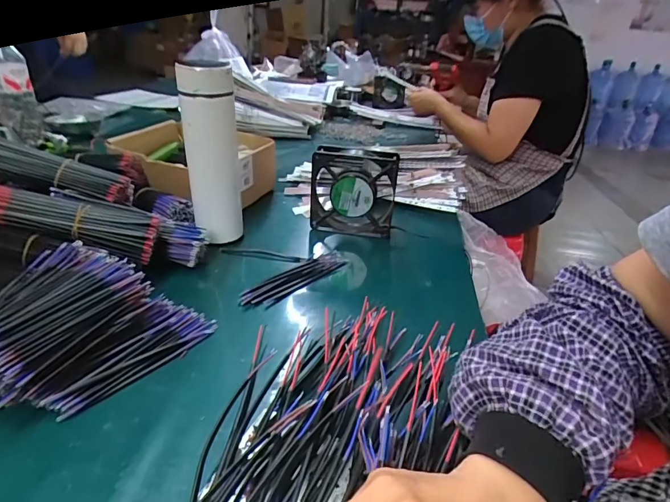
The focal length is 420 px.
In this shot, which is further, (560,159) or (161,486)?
(560,159)

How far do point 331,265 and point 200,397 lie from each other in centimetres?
24.0

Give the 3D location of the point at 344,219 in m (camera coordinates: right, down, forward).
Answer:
(0.013, -0.046, 0.629)

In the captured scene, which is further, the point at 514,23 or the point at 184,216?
the point at 514,23

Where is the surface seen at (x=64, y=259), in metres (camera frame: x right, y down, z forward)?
(-0.269, 0.009, 0.420)

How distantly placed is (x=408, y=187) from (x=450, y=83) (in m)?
0.663

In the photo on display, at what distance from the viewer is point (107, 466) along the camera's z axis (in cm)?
29.1

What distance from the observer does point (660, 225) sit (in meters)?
0.267

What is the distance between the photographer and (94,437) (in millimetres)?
310

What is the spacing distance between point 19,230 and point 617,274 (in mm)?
565

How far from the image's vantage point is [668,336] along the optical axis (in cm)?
30.4

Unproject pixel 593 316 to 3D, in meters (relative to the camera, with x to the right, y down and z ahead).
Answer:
(0.189, 0.048, 0.310)

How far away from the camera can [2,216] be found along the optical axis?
16.86 inches

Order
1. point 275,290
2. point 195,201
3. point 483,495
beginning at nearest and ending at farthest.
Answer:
point 483,495
point 275,290
point 195,201

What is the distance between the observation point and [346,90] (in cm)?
152.7

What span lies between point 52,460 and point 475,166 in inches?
43.87

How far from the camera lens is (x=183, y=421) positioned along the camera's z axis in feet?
1.084

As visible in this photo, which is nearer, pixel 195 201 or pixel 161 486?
pixel 161 486

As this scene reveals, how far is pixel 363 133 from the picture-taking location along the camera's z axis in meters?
1.168

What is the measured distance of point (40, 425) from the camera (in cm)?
31.7

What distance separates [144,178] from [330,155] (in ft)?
0.923

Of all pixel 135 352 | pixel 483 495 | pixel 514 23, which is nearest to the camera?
pixel 483 495

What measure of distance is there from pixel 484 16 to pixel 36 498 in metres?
1.199
